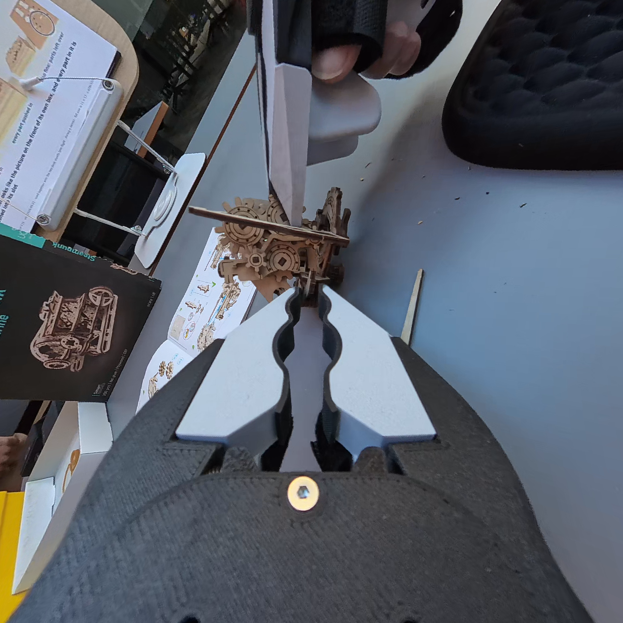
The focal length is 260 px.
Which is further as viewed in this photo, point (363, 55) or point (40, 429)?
point (40, 429)

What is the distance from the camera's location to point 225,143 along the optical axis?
408 mm

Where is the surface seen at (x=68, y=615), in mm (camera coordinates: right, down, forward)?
(-35, 44, 38)

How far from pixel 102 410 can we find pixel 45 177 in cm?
32.1

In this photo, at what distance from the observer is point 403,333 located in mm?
138

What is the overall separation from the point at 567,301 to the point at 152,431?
150 millimetres

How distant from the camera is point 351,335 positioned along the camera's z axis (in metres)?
0.096

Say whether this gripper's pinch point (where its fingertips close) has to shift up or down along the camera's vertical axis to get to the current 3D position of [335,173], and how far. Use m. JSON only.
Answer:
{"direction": "up", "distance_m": 0.101}

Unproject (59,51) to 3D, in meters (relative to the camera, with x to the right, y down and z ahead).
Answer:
(-0.305, -0.315, 0.317)

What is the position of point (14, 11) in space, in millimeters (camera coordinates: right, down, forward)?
(-337, -341, 297)

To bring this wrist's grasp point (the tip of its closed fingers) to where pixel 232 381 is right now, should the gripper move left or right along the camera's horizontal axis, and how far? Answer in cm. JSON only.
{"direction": "left", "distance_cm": 2.3}

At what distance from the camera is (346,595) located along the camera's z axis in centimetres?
3.9

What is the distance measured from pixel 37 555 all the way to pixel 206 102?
467.5 cm

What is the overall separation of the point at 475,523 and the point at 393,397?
1.22 inches

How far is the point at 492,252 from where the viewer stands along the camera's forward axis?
0.125 metres

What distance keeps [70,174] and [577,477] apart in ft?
1.727

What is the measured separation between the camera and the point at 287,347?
0.106m

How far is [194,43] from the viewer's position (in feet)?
11.417

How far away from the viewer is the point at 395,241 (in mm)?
161

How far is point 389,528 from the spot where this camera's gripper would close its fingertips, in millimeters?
120

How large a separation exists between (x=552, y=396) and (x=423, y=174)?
0.444 feet

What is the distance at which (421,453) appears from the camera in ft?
0.198

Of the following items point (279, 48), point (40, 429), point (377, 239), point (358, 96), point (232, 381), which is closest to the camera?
point (232, 381)

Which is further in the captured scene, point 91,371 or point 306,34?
point 91,371

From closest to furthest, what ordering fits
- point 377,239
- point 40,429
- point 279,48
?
point 279,48, point 377,239, point 40,429

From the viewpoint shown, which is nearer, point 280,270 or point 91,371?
point 280,270

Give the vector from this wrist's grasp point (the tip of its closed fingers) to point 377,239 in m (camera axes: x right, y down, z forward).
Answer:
(0.044, -0.032, 0.017)
